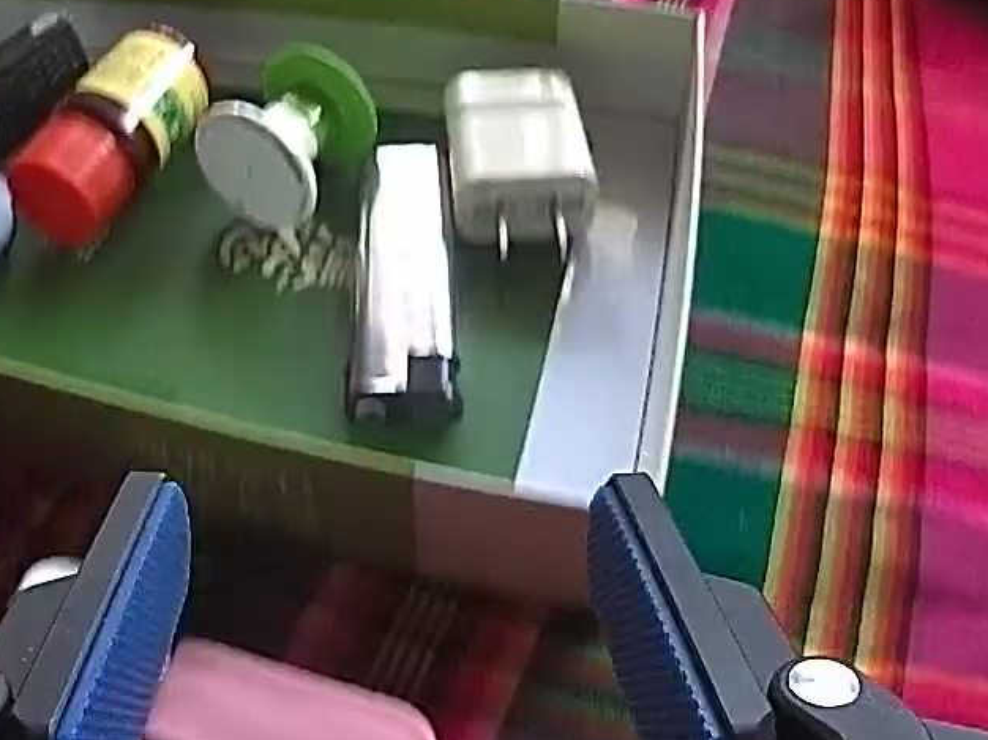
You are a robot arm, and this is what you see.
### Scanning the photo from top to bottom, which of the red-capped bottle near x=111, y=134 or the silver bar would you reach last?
the silver bar

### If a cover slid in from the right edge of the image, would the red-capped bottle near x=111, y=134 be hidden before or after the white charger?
after

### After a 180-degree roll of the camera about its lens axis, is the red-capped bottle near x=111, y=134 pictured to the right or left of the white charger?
right

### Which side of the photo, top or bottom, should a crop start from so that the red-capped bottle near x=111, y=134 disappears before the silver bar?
top

